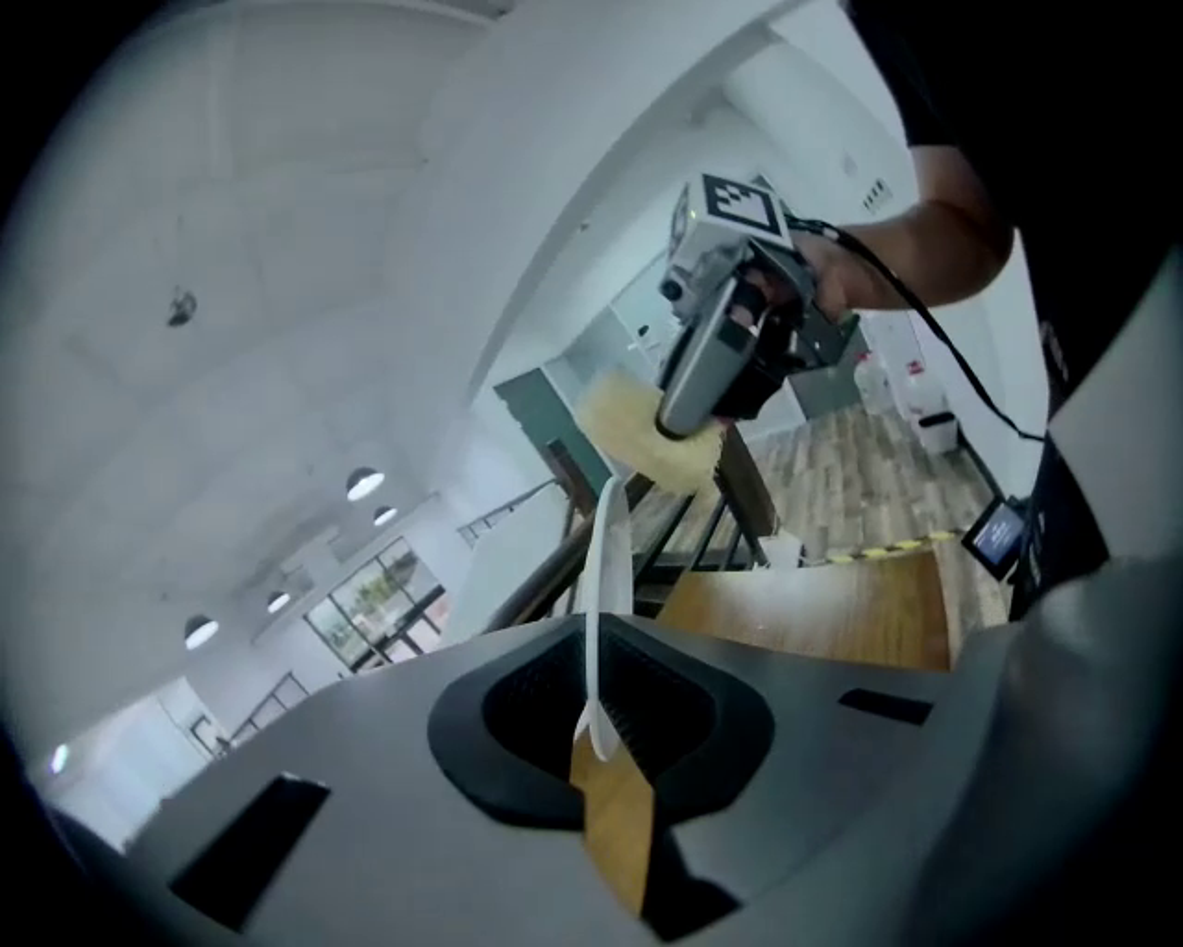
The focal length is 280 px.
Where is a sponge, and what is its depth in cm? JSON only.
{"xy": [618, 409], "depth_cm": 16.7}
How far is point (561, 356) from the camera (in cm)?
412.3
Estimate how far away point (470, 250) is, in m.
1.482
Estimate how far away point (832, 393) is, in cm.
212.6
